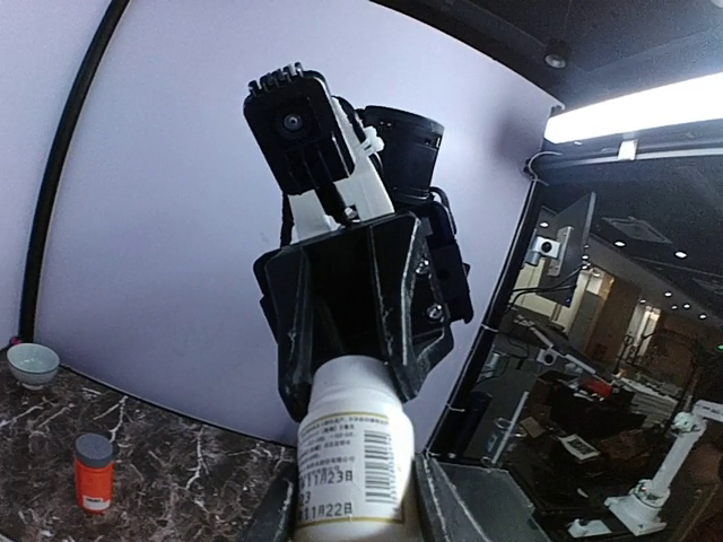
<question>Along the viewing direction, how far away is the surface at x=367, y=280? Report lengths in metres. No need to be exact. Tell me briefly.</question>
<answer>It's roughly 0.18 m from the lens.</answer>
<question>How far would I have to move to get from the surface at x=237, y=61 to the surface at x=623, y=361 in a straight line? Report lengths in metres. No need to be exact. Tell me briefly.</question>
<answer>They're about 4.96 m apart.</answer>
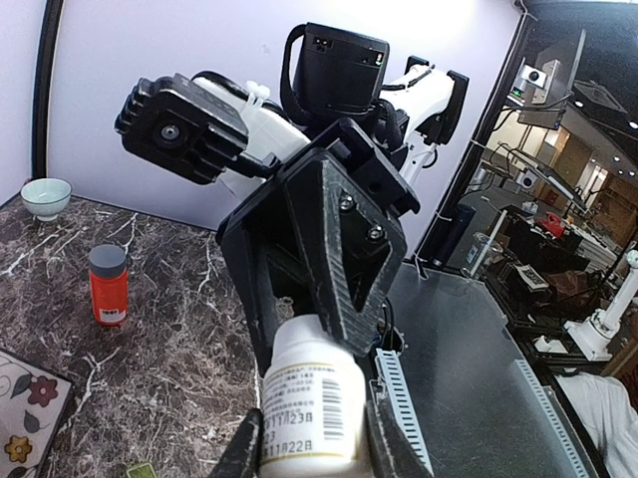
<question>Along the viewing direction, how far away is the surface at x=119, y=23? Report lengths in metres. No need to be exact. Tell me briefly.</question>
<answer>It's roughly 0.54 m from the lens.</answer>
<question>How far would I have to move to get from the surface at x=240, y=372 to the surface at x=119, y=23 in a straight line? Report lengths in metres. No need to be exact. Tell me briefly.</question>
<answer>They're about 0.71 m apart.</answer>
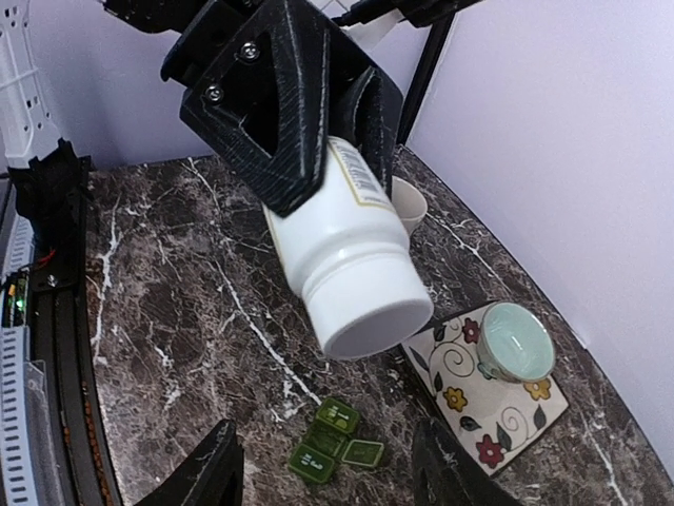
<question>Along the viewing direction, how far away is the surface at x=528, y=395? Report lengths in metres. No need to be exact. Tell me briefly.</question>
<answer>It's roughly 0.42 m from the lens.</answer>
<question>How far would I have to move to get from the surface at x=528, y=395 to the surface at x=518, y=366 in a straight line? Report lengths in metres. No need to be exact. Tell me briefly.</question>
<answer>They're about 0.05 m apart.</answer>
